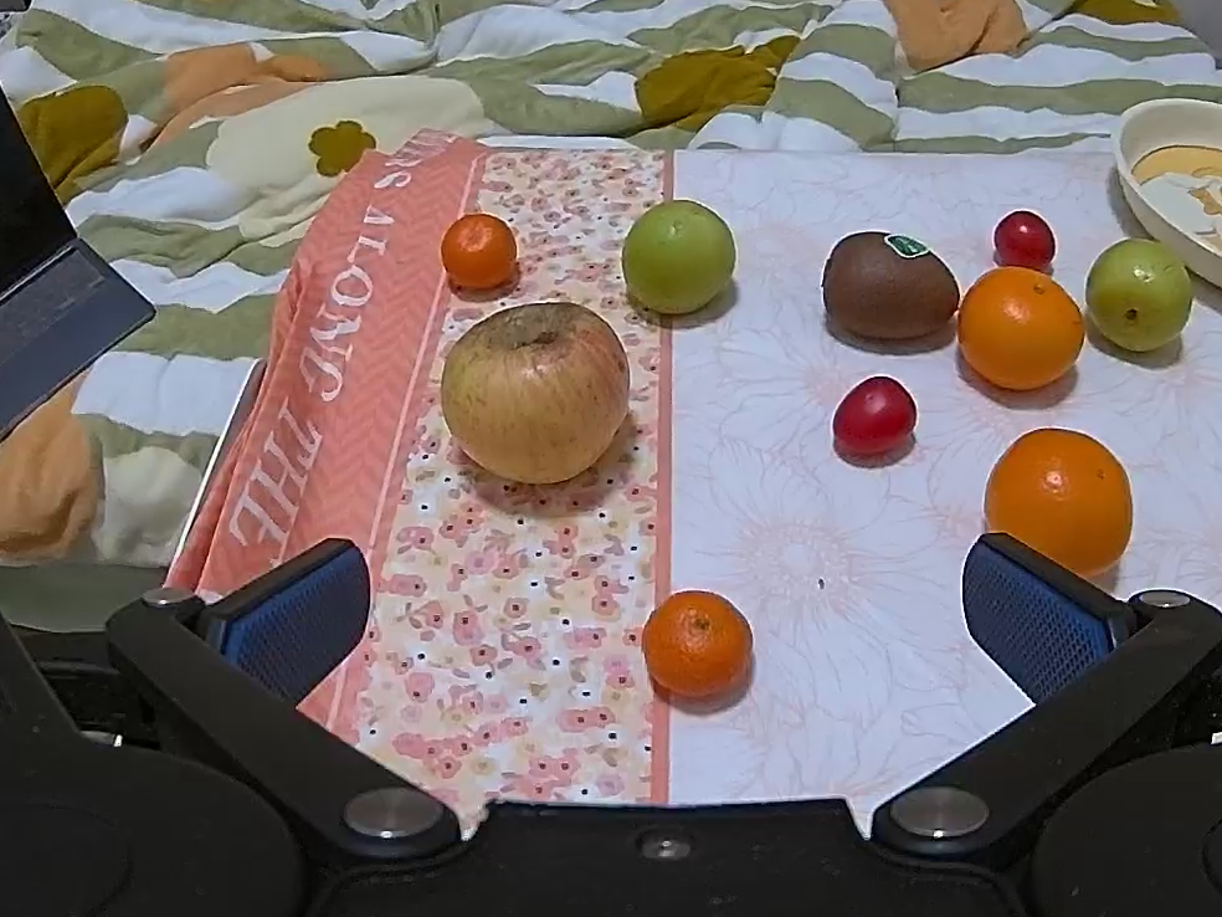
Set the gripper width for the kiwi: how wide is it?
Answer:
6.1cm
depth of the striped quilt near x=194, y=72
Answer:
92.2cm
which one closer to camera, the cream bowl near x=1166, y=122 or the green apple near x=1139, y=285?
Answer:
the green apple
